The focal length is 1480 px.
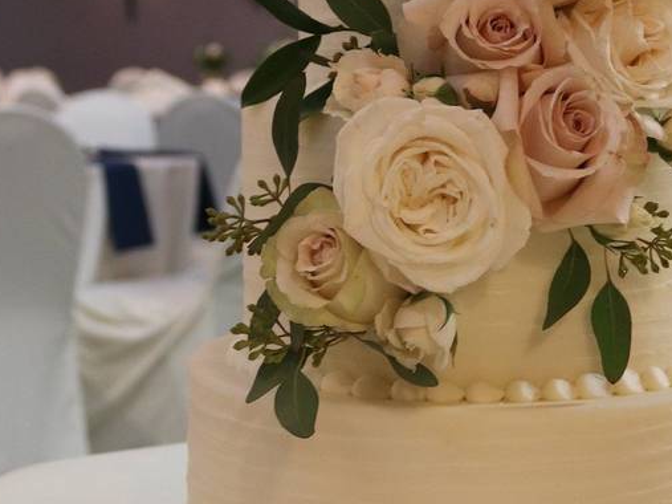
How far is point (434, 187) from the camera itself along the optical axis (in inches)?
30.8

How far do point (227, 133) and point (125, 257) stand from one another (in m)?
1.32

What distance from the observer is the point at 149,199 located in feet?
13.8

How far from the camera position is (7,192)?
327 centimetres

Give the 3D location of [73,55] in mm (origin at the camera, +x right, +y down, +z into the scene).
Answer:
(-2356, -1774, 13557)

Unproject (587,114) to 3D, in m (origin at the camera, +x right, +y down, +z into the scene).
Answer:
(0.14, -0.07, 0.80)

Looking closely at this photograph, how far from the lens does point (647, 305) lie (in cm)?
91

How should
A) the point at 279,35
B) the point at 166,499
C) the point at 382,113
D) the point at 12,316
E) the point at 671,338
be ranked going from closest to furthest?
the point at 382,113
the point at 671,338
the point at 166,499
the point at 12,316
the point at 279,35

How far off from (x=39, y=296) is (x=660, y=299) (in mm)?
2605

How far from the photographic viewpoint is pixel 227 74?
40.9 feet

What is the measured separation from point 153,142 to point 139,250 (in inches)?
73.5

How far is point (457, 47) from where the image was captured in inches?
31.6

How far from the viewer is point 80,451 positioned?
11.1ft

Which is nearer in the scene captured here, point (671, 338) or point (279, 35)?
point (671, 338)

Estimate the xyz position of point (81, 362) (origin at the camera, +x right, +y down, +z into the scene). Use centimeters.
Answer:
(-63, 27, 373)

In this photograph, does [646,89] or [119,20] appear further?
[119,20]

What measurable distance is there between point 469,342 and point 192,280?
327 centimetres

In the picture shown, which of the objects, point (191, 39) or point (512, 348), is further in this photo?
point (191, 39)

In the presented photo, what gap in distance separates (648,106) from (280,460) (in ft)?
0.99

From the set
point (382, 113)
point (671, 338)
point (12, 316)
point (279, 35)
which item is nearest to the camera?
point (382, 113)

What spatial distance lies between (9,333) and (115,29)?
10.4 metres

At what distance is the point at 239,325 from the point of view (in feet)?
2.76

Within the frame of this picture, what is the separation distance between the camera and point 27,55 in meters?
13.8
